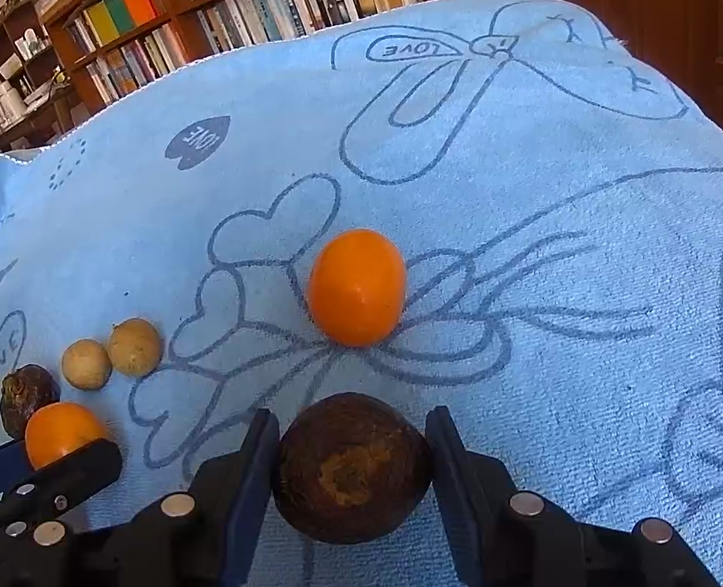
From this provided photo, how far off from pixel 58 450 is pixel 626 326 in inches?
8.64

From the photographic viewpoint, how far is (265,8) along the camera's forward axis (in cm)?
108.8

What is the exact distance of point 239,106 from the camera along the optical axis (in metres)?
0.36

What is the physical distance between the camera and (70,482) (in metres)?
0.12

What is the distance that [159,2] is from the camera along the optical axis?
1.19m

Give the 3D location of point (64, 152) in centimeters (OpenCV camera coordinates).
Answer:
(-35.0, -17.0, 42.6)

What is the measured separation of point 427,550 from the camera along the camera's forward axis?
0.369ft

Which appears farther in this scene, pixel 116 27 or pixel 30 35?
pixel 30 35

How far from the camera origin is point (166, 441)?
6.28 inches

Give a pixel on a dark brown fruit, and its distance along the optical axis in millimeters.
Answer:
(353, 469), 101 millimeters

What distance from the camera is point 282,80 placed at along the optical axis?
371 millimetres

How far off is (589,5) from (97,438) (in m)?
1.27

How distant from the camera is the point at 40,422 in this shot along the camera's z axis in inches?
5.62

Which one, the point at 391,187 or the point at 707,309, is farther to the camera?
the point at 391,187

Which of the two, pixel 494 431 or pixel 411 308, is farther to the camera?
pixel 411 308

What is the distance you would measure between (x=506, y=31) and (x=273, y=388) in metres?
0.34

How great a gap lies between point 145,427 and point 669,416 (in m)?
0.20

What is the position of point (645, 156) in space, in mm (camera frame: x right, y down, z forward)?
(150, -73, 193)
